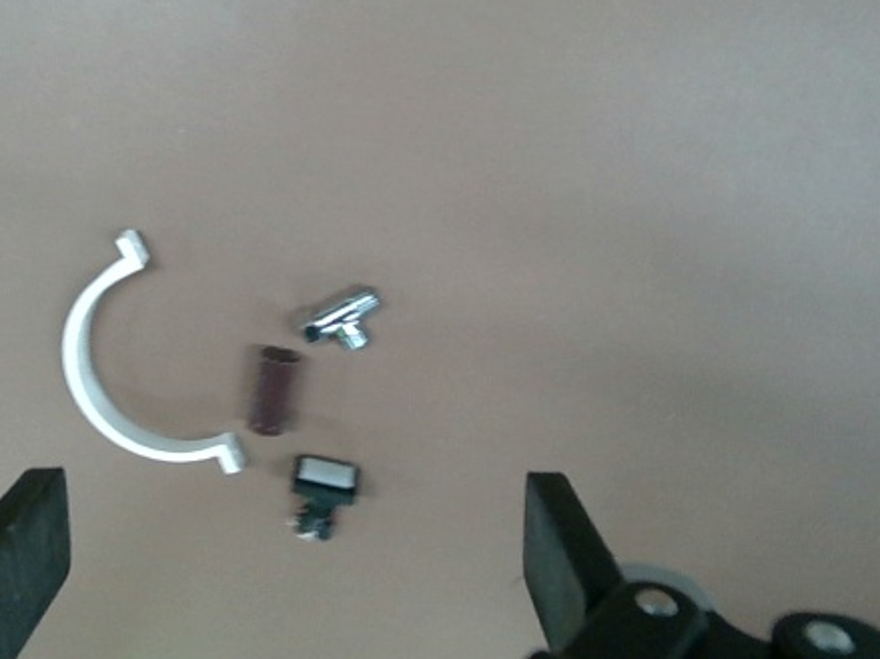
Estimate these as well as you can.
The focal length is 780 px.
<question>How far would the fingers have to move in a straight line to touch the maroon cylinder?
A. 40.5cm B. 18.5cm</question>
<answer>A.</answer>
